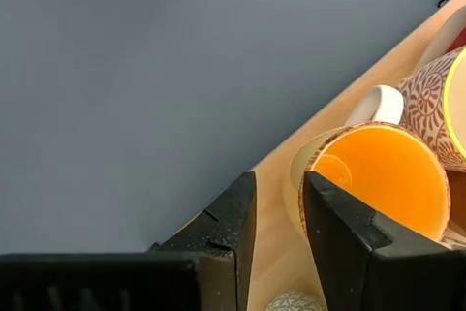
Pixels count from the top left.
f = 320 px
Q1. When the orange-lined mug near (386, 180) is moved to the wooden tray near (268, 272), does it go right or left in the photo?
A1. left

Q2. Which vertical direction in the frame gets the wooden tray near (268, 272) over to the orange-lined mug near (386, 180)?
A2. up

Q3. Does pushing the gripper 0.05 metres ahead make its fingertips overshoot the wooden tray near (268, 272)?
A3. no

